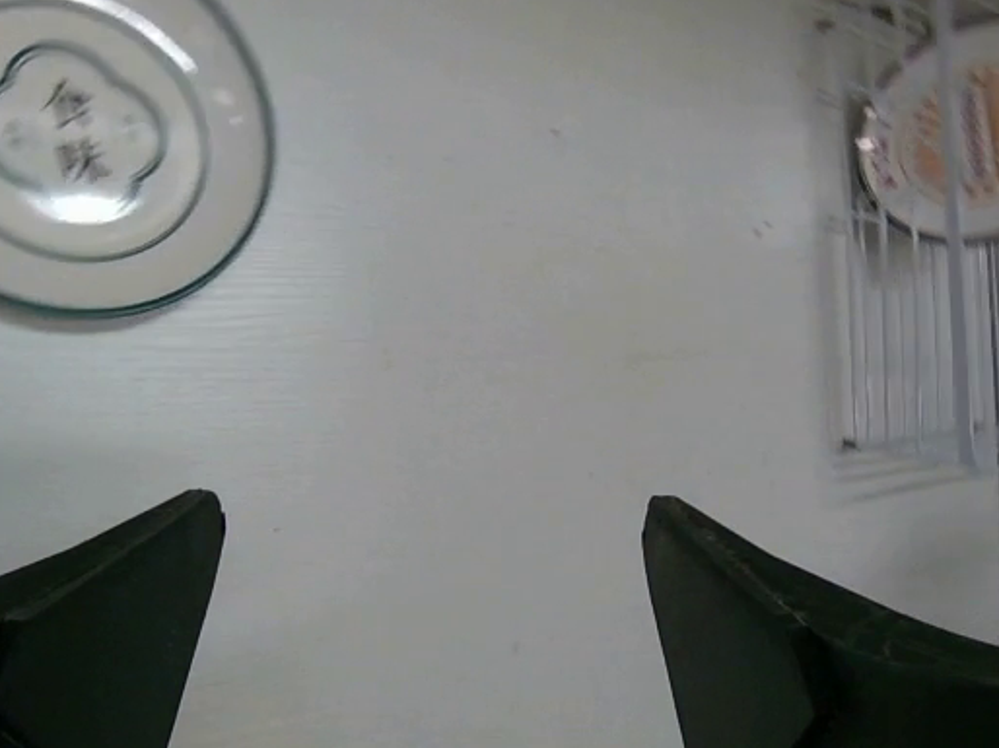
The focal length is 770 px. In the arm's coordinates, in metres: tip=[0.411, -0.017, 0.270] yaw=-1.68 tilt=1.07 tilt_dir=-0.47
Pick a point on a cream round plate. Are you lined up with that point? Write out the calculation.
Cream round plate: pixel (63, 127)
Going straight down, the gripper lands at: (164, 493)
Error right in the picture ≈ -0.050 m
Error up in the picture ≈ 0.165 m
Picture right, in the arm's axes = (cos(yaw), sin(yaw)) = (cos(-1.68), sin(-1.68)) = (-0.109, -0.994)
Picture up, in the arm's axes = (-sin(yaw), cos(yaw)) = (0.994, -0.109)
Move = error right * picture right + error up * picture up = -0.050 * (-0.109, -0.994) + 0.165 * (0.994, -0.109) = (0.169, 0.032) m
Goal = tip + move = (0.411, -0.017) + (0.169, 0.032) = (0.580, 0.015) m
Length of the move = sqrt(0.169^2 + 0.032^2) = 0.172 m
Lined up (within 0.02 m)? 0.172 >= 0.02, so no
